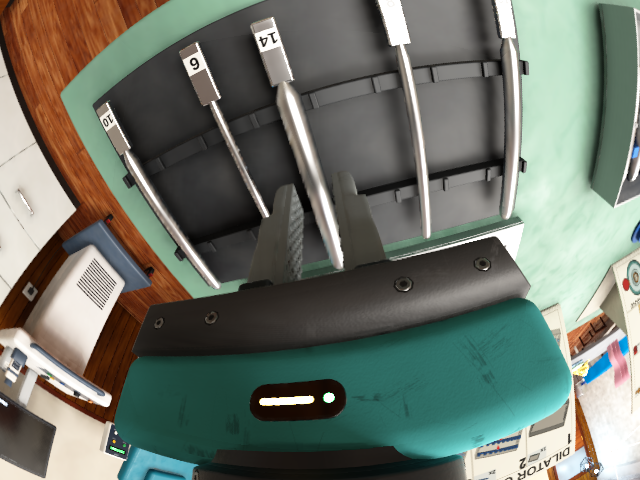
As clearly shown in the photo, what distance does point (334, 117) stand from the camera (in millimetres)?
152

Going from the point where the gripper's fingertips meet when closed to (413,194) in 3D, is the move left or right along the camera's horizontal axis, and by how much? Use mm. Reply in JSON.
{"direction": "right", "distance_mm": 67}

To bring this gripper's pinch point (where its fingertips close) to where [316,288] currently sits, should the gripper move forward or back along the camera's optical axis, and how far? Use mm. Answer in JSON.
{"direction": "back", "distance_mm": 85}

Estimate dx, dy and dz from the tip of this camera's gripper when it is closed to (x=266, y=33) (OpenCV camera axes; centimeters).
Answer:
(-2.5, -7.6, -4.7)

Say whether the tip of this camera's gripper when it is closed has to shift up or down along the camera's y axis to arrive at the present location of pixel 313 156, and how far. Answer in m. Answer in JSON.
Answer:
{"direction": "up", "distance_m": 0.020}

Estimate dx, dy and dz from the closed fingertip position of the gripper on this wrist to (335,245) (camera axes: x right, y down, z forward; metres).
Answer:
(0.013, 0.030, 0.034)

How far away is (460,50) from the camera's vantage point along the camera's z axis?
12.0 cm

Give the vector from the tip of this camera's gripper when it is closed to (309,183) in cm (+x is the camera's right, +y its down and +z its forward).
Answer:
(-0.4, -0.7, 0.4)

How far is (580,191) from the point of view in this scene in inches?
7.31

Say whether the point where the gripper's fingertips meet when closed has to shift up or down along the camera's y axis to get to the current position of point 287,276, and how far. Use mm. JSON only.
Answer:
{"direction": "down", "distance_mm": 40}

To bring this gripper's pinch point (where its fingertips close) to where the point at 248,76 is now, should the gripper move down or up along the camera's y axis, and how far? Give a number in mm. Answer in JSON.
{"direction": "up", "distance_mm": 69}

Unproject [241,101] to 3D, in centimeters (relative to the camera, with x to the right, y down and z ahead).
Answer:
(-4.8, -8.4, 14.2)

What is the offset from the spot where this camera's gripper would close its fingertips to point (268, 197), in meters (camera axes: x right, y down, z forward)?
(-0.035, -0.004, 0.036)

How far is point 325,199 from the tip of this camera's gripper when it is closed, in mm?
13

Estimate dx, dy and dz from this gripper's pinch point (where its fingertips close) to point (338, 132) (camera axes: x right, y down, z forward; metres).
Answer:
(0.013, -0.041, 0.008)

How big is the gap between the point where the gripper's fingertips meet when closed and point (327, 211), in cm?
2.0

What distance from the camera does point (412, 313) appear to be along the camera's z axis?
5.3cm

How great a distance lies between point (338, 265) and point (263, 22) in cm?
16.5
